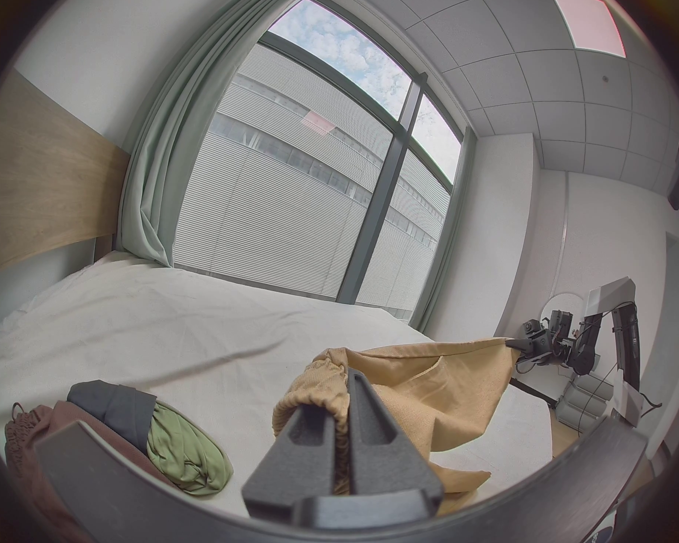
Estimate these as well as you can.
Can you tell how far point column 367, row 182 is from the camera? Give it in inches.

59.8 inches

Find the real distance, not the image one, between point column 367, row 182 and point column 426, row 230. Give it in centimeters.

88.0 centimeters

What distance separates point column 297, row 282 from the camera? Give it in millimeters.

1344 millimeters

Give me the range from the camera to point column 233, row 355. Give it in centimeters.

43.0 centimeters

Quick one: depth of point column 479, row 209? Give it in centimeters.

184.5 centimeters

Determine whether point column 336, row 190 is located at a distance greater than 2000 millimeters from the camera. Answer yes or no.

no

